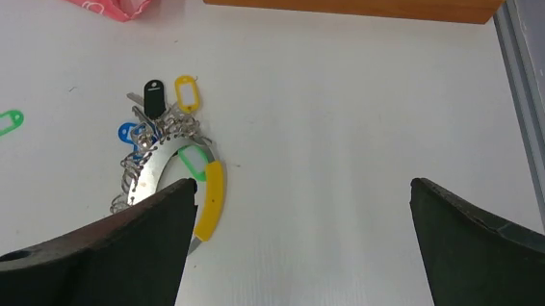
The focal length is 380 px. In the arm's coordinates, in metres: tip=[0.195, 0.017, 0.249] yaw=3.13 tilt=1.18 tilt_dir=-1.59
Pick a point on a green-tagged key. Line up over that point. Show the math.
Green-tagged key: at (12, 119)
Going straight down, the gripper lands at: (301, 227)
Error right in the image ≈ -0.315 m
Error up in the image ≈ 0.114 m
Image right, in the arm's axes = (cos(yaw), sin(yaw)) = (cos(3.13), sin(3.13)) = (-1.000, 0.012)
Image up, in the arm's axes = (-sin(yaw), cos(yaw)) = (-0.012, -1.000)
Move = error right * image right + error up * image up = -0.315 * (-1.000, 0.012) + 0.114 * (-0.012, -1.000) = (0.314, -0.118) m
Target = tip + move = (0.195, 0.017) + (0.314, -0.118) = (0.509, -0.101) m
Length of the move = sqrt(0.314^2 + (-0.118)^2) = 0.335 m
Lined up before moving (within 0.02 m)? 0.335 >= 0.02, so no
